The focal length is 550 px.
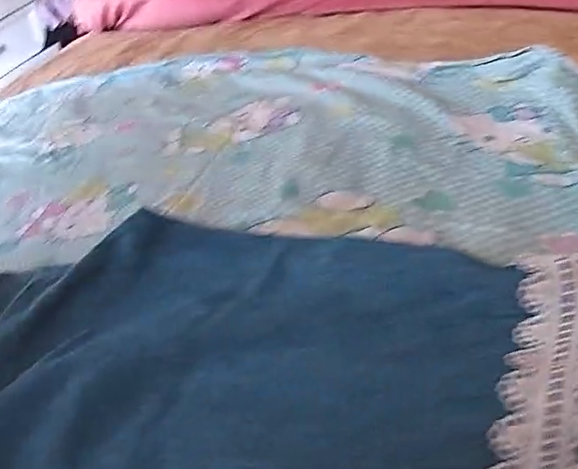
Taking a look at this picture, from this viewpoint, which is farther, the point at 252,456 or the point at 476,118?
the point at 476,118

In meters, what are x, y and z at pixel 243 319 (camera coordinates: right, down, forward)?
(-0.022, 0.039, 0.253)

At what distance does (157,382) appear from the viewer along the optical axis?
0.741 ft

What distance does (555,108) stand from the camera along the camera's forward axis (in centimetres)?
35.5

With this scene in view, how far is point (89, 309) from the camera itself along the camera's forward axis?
280mm

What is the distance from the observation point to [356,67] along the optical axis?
0.50 meters

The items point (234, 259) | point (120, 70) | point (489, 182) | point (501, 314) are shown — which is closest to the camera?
point (501, 314)

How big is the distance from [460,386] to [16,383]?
21.3 centimetres

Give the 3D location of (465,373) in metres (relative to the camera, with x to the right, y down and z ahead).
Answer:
(0.066, 0.051, 0.192)

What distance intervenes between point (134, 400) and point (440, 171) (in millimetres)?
232

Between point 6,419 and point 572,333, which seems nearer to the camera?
point 572,333

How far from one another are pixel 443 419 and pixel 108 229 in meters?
0.29

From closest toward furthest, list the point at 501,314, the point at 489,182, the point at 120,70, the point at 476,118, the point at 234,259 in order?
the point at 501,314 → the point at 234,259 → the point at 489,182 → the point at 476,118 → the point at 120,70

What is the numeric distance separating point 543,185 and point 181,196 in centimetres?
24.7

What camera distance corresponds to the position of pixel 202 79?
1.982 ft

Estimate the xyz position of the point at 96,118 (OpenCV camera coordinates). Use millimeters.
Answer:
(-223, -142, 599)

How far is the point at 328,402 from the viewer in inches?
7.83

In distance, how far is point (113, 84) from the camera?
69.0 centimetres

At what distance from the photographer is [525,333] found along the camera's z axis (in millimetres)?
198

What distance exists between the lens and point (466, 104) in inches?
16.26

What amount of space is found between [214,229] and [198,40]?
1.756 ft

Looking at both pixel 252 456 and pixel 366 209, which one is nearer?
pixel 252 456

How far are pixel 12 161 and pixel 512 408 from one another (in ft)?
1.95
